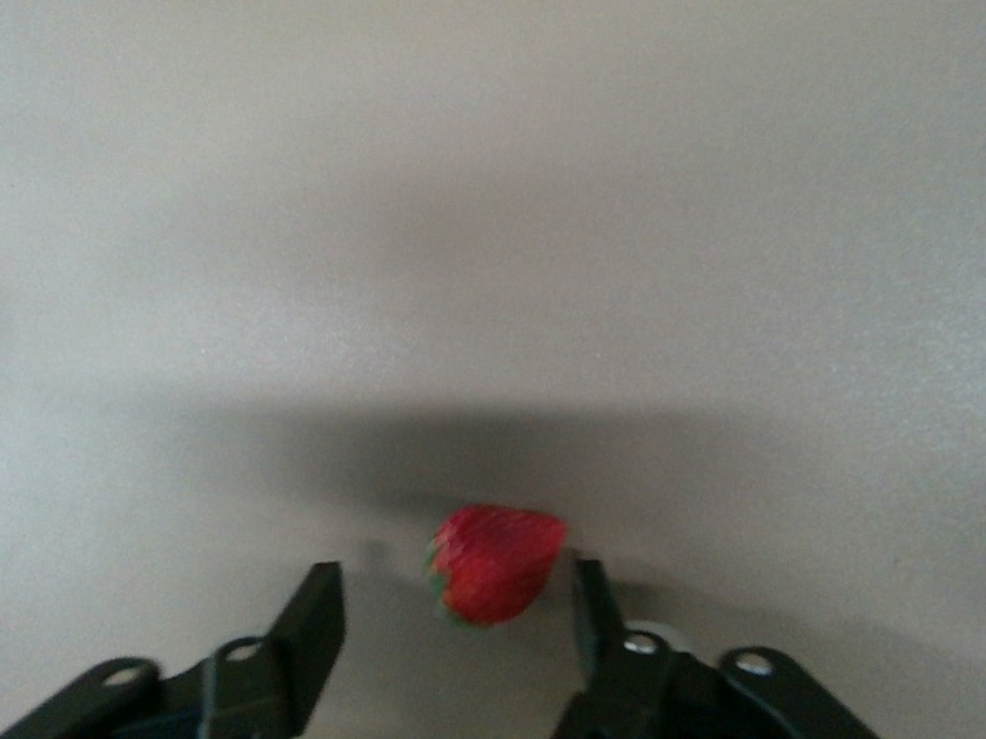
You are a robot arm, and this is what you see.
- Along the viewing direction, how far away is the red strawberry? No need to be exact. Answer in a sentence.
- From the look of it, the red strawberry is 6 in from the camera.
